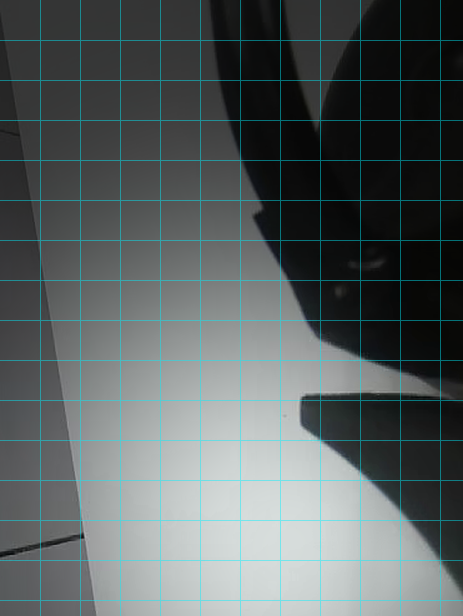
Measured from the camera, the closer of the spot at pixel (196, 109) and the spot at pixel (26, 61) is the spot at pixel (196, 109).
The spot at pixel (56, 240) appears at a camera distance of 0.480 m.
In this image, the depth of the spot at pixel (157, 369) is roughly 0.402 m.
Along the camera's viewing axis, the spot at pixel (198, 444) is 0.374 m out.
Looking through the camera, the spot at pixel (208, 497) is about 0.368 m away.
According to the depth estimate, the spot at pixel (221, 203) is 0.365 m from the camera.
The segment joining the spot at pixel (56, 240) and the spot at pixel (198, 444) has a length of 0.180 m.
